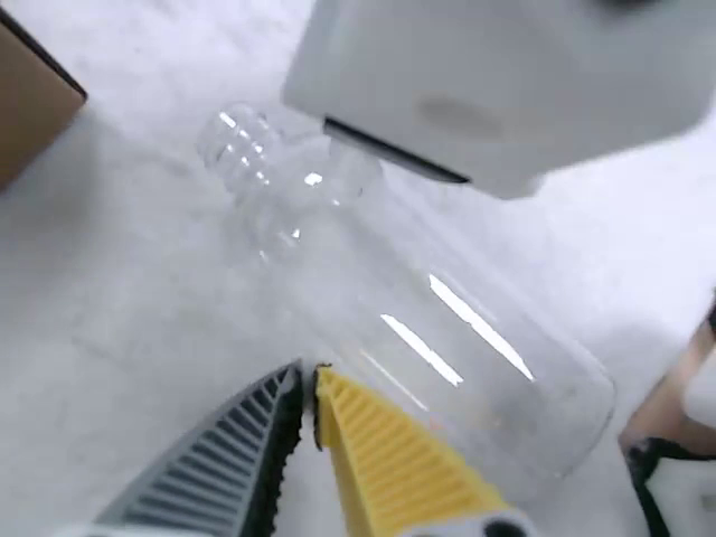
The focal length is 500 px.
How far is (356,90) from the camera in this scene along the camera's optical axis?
2.80 inches

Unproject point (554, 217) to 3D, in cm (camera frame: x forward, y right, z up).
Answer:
(15.1, 5.8, 1.6)

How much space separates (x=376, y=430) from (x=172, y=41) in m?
0.132

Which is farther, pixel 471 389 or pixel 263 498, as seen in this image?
pixel 471 389

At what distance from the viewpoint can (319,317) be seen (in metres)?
0.152

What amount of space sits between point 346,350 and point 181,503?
3.04 inches

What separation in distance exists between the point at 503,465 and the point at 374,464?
0.073 m

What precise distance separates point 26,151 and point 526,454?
0.565ft

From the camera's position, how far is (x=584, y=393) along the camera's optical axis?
0.150 meters

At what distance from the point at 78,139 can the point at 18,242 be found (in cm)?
3.7

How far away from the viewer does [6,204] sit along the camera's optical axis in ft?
0.513

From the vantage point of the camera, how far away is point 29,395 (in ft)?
0.497

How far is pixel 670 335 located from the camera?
0.491 feet

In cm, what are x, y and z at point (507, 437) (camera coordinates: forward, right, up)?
(15.0, 4.4, -5.0)

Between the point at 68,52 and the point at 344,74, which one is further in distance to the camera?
the point at 68,52

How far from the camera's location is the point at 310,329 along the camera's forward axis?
5.94 inches

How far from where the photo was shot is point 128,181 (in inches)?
6.10

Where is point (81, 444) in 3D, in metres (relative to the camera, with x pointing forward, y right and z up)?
(0.150, -0.082, -0.051)

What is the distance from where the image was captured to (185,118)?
0.510ft

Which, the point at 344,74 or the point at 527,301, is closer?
the point at 344,74

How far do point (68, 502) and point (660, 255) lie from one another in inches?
7.47
